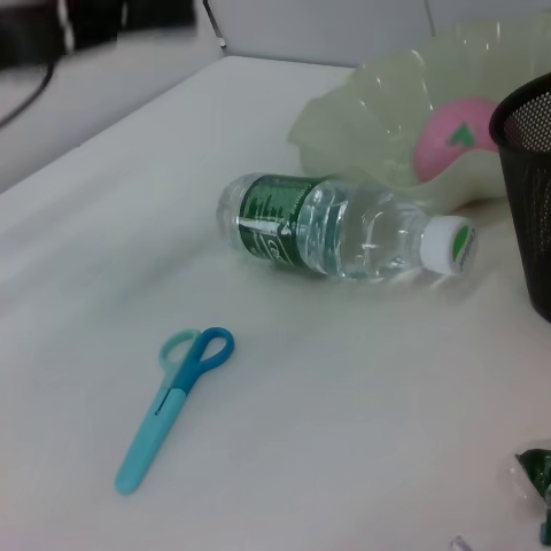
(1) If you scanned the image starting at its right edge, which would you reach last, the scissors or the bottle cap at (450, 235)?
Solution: The scissors.
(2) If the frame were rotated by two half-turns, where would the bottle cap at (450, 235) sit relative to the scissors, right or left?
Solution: Right.
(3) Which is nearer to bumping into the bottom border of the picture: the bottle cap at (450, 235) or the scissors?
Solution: The scissors.
